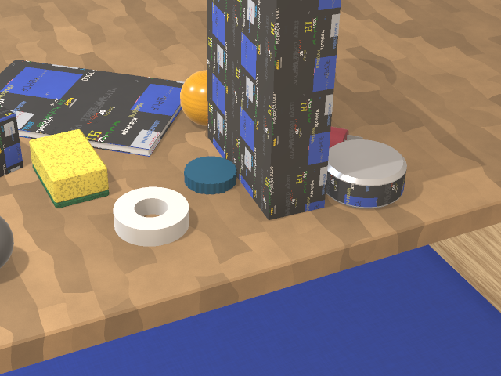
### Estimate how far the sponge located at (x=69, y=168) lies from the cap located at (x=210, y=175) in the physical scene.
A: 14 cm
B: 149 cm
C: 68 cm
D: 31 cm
A: 14 cm

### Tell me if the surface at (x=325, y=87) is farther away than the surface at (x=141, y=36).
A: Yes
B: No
B: No

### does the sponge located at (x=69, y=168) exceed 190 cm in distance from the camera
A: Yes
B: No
B: No

